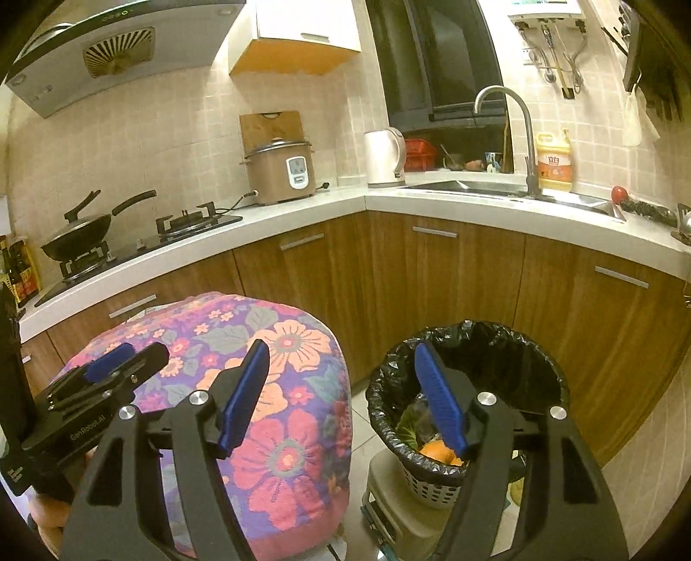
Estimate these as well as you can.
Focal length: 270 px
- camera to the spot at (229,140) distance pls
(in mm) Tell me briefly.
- 1026 millimetres from the camera.
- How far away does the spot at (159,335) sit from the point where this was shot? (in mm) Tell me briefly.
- That's 390 millimetres.
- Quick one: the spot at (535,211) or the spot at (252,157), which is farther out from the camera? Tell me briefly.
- The spot at (252,157), it's more distant.
